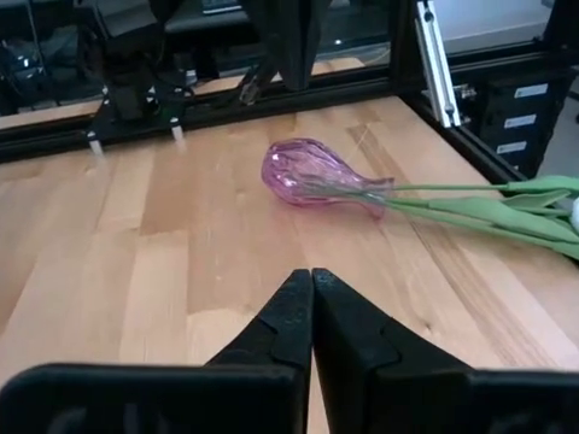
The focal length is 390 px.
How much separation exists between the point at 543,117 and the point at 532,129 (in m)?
0.020

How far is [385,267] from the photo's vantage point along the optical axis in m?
0.303

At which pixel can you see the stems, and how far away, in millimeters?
(499, 206), 313 millimeters

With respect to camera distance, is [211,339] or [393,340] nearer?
[393,340]

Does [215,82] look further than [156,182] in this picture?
Yes

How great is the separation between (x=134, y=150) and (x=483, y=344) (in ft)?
1.421

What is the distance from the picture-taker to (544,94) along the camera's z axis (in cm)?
56.8

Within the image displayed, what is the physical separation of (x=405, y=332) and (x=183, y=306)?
0.794 feet

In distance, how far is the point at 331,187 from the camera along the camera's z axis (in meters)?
0.340

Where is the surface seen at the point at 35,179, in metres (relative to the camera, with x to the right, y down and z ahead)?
(-0.310, -0.046, 0.453)

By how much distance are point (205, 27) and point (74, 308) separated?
0.620 metres

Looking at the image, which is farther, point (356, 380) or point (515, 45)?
point (515, 45)

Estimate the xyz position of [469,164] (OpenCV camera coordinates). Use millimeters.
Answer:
(179, -52, 402)

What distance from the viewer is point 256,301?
28.5cm

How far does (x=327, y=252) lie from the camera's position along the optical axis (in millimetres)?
319

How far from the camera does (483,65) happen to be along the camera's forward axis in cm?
55.0

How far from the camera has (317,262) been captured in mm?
311

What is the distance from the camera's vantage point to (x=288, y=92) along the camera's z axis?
21.20 inches
